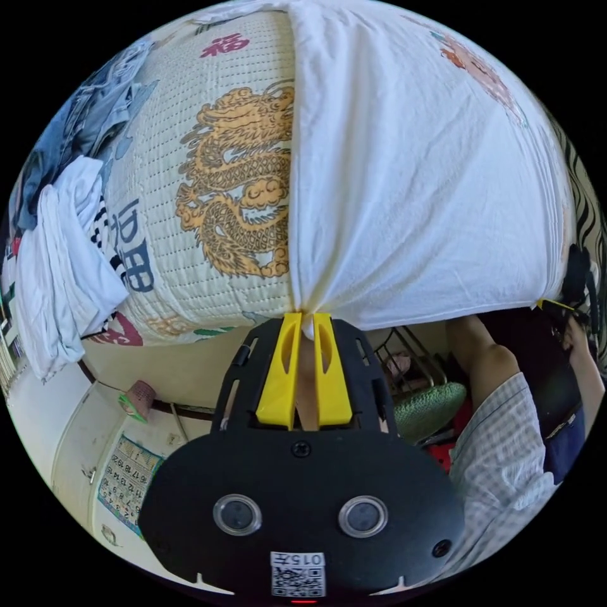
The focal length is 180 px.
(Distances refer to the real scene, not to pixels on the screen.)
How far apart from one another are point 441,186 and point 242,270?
0.567 ft

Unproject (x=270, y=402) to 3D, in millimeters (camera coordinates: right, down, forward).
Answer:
(-14, 37, 65)

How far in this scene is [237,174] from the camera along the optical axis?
95mm

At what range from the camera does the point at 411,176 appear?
95mm

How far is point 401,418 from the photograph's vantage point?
0.267 metres

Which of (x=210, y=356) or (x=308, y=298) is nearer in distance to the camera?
(x=308, y=298)

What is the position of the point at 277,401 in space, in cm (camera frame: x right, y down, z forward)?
(-1.1, 3.7, 6.6)

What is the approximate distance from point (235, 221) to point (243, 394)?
0.107 m

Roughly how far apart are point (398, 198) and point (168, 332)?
261 millimetres

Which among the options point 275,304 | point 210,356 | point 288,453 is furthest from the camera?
point 210,356

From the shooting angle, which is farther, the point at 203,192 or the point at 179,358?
the point at 179,358

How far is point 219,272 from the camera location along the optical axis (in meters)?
0.123

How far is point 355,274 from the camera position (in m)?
0.129

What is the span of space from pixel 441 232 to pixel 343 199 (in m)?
0.090

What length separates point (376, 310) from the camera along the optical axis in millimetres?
155

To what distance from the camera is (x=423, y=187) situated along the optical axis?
9.8 cm

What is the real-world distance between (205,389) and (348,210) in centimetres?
121.3

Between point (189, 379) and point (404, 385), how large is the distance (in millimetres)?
1239

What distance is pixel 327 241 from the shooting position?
116 millimetres

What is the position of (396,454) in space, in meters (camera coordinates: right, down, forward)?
(0.030, 0.047, 0.041)

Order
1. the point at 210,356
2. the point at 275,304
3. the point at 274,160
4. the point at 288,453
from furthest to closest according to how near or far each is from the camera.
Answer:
the point at 210,356 → the point at 275,304 → the point at 274,160 → the point at 288,453

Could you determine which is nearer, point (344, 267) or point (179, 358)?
point (344, 267)

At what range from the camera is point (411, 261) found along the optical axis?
0.125 m
